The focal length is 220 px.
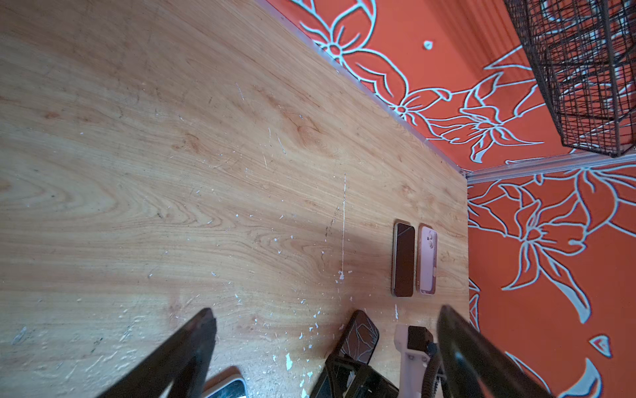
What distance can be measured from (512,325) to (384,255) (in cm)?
53.1

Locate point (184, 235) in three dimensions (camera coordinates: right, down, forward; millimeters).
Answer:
(-160, 47, 255)

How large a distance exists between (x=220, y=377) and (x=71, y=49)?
357mm

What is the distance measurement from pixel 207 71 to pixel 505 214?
91.0cm

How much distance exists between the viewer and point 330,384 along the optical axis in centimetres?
30.9

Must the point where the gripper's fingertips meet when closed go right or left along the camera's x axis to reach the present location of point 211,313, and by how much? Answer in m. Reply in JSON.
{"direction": "left", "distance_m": 0.048}

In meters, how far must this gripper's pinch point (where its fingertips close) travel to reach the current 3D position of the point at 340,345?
0.325

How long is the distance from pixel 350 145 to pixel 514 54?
0.330 m

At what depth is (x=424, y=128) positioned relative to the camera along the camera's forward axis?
25.17 inches

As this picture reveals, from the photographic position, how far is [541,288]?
0.632 metres

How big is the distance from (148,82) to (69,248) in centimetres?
17.5

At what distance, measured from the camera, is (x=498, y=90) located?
48.3 centimetres

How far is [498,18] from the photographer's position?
13.99 inches

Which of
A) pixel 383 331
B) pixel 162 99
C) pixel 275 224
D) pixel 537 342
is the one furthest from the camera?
pixel 537 342

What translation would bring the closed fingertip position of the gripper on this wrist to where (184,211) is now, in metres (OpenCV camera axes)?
(-0.160, -0.029, 0.164)

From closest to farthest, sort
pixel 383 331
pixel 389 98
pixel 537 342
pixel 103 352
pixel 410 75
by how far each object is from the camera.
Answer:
pixel 103 352, pixel 383 331, pixel 410 75, pixel 389 98, pixel 537 342

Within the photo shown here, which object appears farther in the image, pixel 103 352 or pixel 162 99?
pixel 162 99

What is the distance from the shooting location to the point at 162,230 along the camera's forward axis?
0.800 feet

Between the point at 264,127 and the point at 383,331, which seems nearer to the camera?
the point at 264,127

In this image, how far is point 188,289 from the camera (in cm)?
25.1

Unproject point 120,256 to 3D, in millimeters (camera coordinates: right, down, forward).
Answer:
(-201, 61, 220)

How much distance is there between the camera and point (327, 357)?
351mm

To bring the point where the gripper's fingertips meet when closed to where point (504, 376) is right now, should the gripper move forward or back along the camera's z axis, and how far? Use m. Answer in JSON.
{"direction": "back", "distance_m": 0.030}

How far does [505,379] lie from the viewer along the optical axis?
63mm

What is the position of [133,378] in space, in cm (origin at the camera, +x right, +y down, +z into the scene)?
(-4.9, 4.5, 5.7)

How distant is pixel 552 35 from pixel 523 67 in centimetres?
8.8

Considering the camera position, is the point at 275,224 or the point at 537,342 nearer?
the point at 275,224
